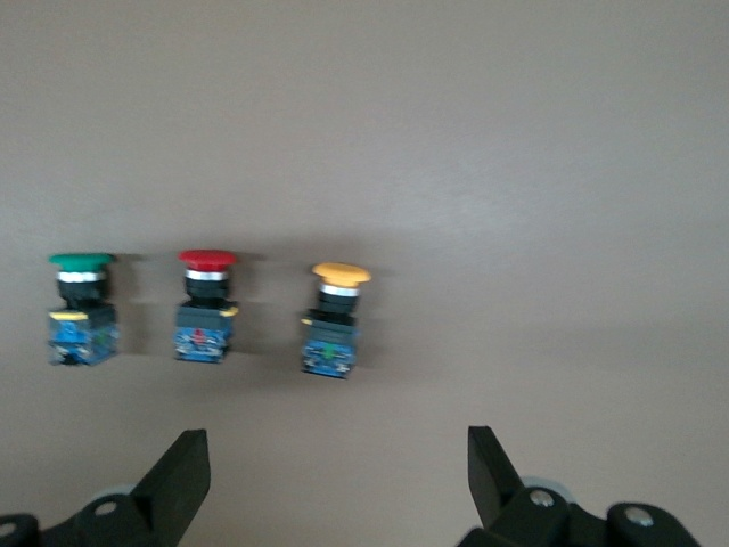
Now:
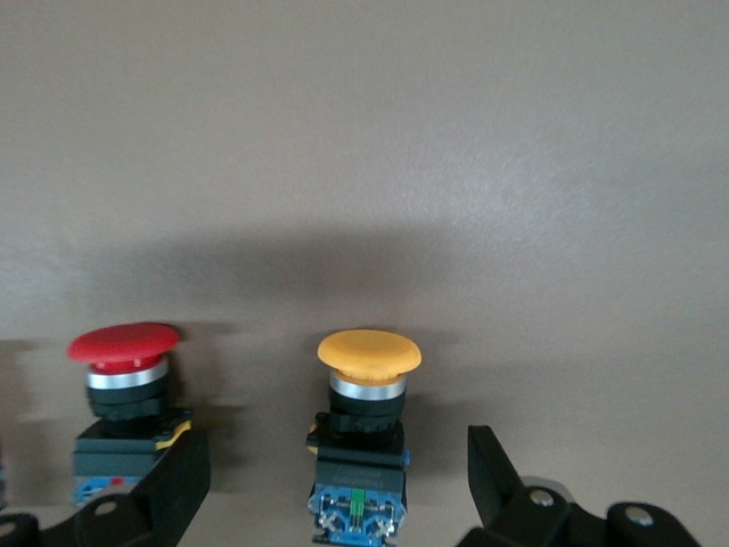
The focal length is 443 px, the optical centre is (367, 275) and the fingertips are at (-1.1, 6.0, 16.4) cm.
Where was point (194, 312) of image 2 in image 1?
[242, 248]
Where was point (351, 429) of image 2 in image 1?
[329, 310]
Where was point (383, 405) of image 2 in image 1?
[347, 299]
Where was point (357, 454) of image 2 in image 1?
[330, 324]
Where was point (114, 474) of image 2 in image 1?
[197, 327]
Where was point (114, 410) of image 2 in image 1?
[200, 292]
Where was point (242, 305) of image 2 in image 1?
[271, 245]
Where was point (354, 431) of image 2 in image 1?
[330, 311]
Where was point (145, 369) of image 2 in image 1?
[219, 272]
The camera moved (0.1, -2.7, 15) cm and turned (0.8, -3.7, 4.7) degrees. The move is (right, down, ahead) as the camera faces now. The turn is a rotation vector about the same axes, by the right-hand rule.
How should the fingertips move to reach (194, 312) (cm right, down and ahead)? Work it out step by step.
In image 1: (242, 248)
Lens distortion: small
Without the rotation = (242, 248) rotated by (-0.8, 3.7, -4.7) degrees = (271, 264)
Disparity in x = 271 - 194 = 77 px
Pixels from centre = 271 - 367 = -96 px
Depth = (focal length * move right - pixels from centre * move ahead) / disparity = (443 * 0.1 - (-96) * 15) / 77 = (44.3 - (-1440)) / 77 = 1484.3 / 77 = 19.3 cm
Right of the camera = (x - centre x) * depth / focal length = (194 - 367) * 19.3 / 443 = -7.5 cm
Down from the camera = (y - centre y) * depth / focal length = (312 - 275) * 19.3 / 443 = 1.6 cm
Offset = (right, down, depth) - fingertips = (-7.5, 1.6, 19.3) - (-1.1, 6.0, 16.4) = (-6.4, -4.4, 2.9) cm
Would the fingertips close on that exact spot? no
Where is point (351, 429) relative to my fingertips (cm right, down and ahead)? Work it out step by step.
In image 1: (329, 310)
Lens distortion: small
Without the rotation = (329, 310) rotated by (-0.8, 3.7, -4.7) degrees = (361, 318)
Disparity in y = 318 - 429 = -111 px
Pixels from centre = 318 - 275 = 43 px
Depth = (focal length * move down - pixels from centre * move ahead) / disparity = (443 * (-2.7) - 43 * 15) / (-111) = (-1196.1 - 645) / (-111) = -1841.1 / (-111) = 16.6 cm
Right of the camera = (x - centre x) * depth / focal length = (351 - 367) * 16.6 / 443 = -0.6 cm
Down from the camera = (y - centre y) * depth / focal length = (429 - 275) * 16.6 / 443 = 5.8 cm
Offset = (right, down, depth) - fingertips = (-0.6, 5.8, 16.6) - (-1.1, 6.0, 16.4) = (0.5, -0.2, 0.2) cm
Would the fingertips close on that exact spot? yes
